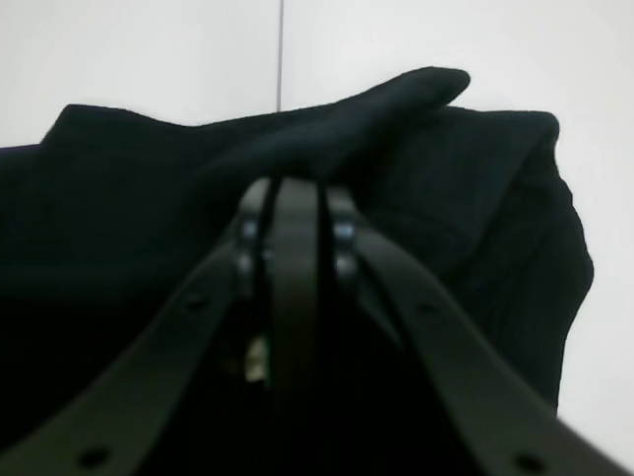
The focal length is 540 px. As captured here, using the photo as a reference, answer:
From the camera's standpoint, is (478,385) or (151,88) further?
(151,88)

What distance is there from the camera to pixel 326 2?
0.753ft

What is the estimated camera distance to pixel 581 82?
22.2 cm

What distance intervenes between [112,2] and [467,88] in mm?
152

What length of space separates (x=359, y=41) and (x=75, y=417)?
0.198 metres

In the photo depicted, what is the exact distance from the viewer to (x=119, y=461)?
5.6cm

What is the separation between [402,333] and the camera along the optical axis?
0.083m

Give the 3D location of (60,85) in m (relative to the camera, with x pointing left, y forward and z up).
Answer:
(0.110, 0.232, 0.065)

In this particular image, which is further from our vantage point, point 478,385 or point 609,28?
point 609,28

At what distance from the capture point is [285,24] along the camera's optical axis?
0.230 metres

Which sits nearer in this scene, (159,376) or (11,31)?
(159,376)

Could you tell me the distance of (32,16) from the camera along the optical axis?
9.25 inches

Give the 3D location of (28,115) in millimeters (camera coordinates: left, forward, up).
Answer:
(124, 231, 52)

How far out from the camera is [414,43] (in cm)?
22.6

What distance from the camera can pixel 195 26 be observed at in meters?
0.229

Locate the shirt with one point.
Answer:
(287, 170)

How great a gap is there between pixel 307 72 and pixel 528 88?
89 mm
